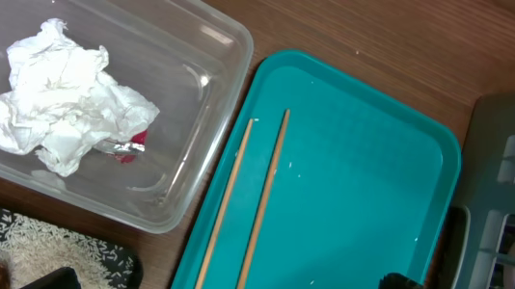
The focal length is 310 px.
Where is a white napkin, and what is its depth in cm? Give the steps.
Location: (67, 109)
Edges: (6, 150), (108, 61)
Apparent size = sqrt((108 - 6)^2 + (150 - 61)^2) = 135 px
True size ≈ 11.6 cm
Distance = focal length * true size / apparent size = 310 * 11.6 / 135 = 26.6 cm
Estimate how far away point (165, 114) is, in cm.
34.2
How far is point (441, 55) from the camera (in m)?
0.429
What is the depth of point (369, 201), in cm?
40.0
